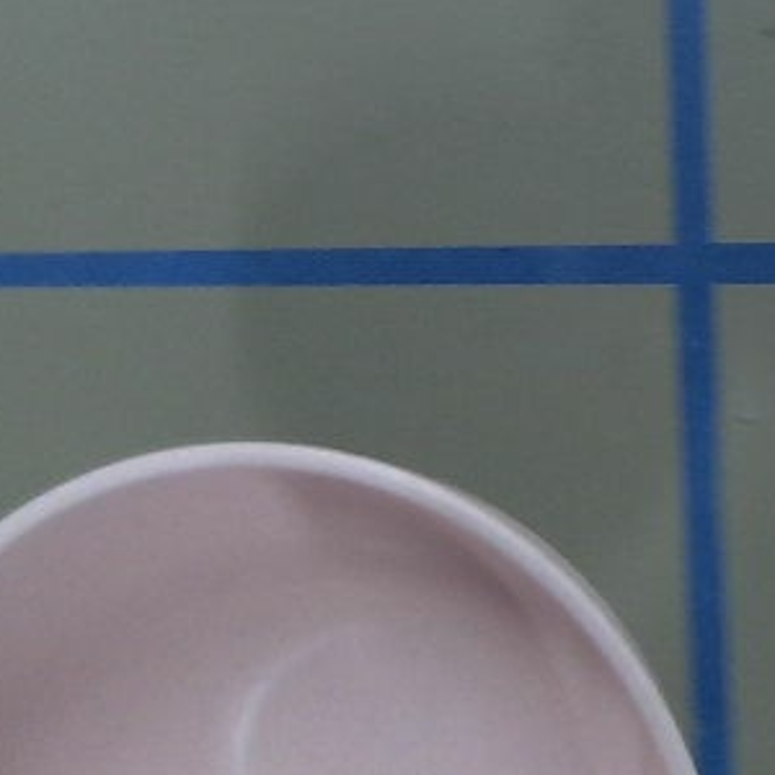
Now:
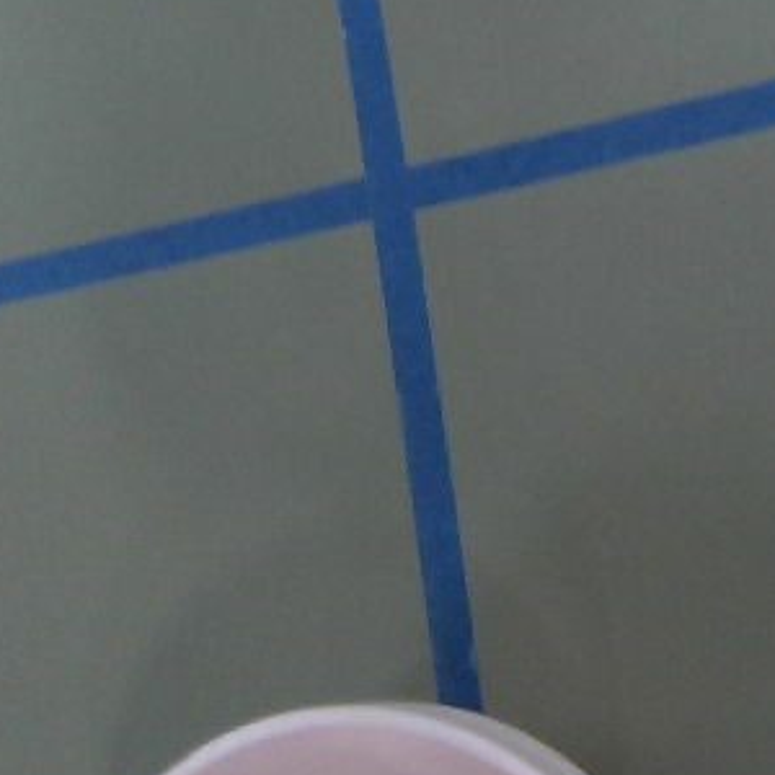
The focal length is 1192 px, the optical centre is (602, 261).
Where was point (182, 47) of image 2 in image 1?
out of view
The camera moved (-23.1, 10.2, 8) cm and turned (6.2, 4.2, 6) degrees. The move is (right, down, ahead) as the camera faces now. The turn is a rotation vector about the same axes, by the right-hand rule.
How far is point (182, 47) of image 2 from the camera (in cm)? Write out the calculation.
Same point in image 1: out of view, so can't triangulate
Depth ≈ 28.6 cm
